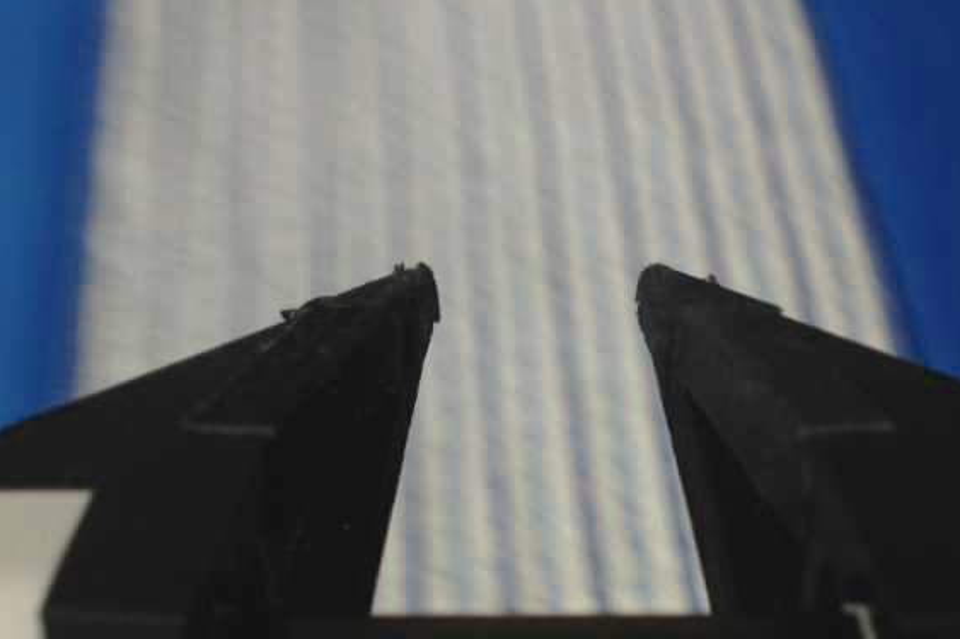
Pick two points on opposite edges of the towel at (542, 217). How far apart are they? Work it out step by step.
Real size ≈ 27.8 cm
Edge pixels: (91, 217), (860, 217)
Size in the image = 860 - 91 = 769 px
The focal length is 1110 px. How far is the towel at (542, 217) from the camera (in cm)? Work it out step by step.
Depth = focal length × real size / size in the image = 1110 × 27.8 / 769 = 40.1 cm
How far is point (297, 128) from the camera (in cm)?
42.0
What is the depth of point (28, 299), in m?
0.386
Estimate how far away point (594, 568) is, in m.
0.337
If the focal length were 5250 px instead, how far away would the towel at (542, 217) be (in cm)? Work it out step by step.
Depth = focal length × real size / size in the image = 5250 × 27.8 / 769 = 189.8 cm
